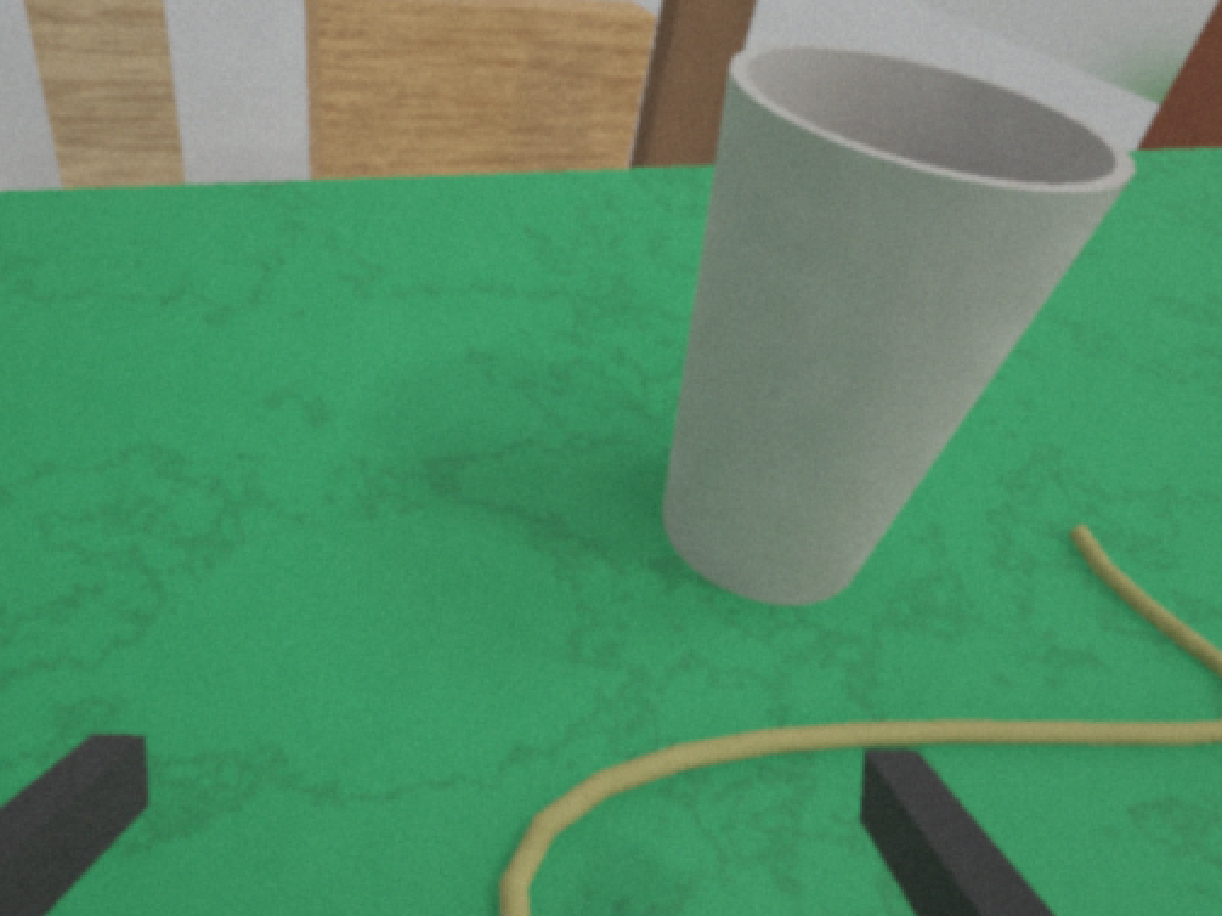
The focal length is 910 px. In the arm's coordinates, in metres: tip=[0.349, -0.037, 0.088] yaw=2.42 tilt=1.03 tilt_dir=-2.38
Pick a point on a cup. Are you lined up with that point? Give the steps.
Cup: pixel (858, 297)
Going straight down, the gripper lands at: (481, 892)
Error right in the image ≈ 0.053 m
Error up in the image ≈ 0.070 m
Image right, in the arm's axes = (cos(yaw), sin(yaw)) = (cos(2.42), sin(2.42)) = (-0.751, 0.661)
Image up, in the arm's axes = (-sin(yaw), cos(yaw)) = (-0.661, -0.751)
Move = error right * image right + error up * image up = 0.053 * (-0.751, 0.661) + 0.070 * (-0.661, -0.751) = (-0.086, -0.018) m
Goal = tip + move = (0.349, -0.037) + (-0.086, -0.018) = (0.263, -0.055) m
Length of the move = sqrt((-0.086)^2 + (-0.018)^2) = 0.088 m
Lined up (within 0.02 m)? 0.088 >= 0.02, so no
